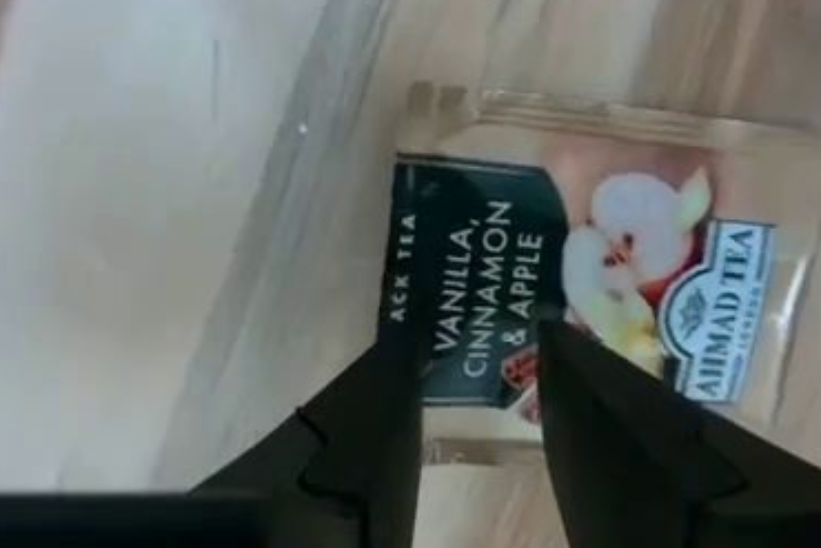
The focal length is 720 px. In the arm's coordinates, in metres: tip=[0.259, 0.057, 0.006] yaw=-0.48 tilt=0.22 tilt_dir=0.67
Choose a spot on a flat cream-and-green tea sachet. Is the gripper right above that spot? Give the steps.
Flat cream-and-green tea sachet: pixel (613, 280)
Going straight down, the gripper lands at: (471, 332)
Error right in the picture ≈ 0.025 m
Error up in the picture ≈ 0.008 m
Picture right, in the arm's axes = (cos(yaw), sin(yaw)) = (cos(-0.48), sin(-0.48)) = (0.887, -0.462)
Picture up, in the arm's axes = (-sin(yaw), cos(yaw)) = (0.462, 0.887)
Move = error right × picture right + error up × picture up = 0.025 × (0.887, -0.462) + 0.008 × (0.462, 0.887) = (0.026, -0.004) m
New position = tip + move = (0.259, 0.057) + (0.026, -0.004) = (0.285, 0.053) m
Length of the move = √(0.026² + (-0.004)²) = 0.026 m
Lined up (within 0.02 m)? 0.026 ≥ 0.02, so no
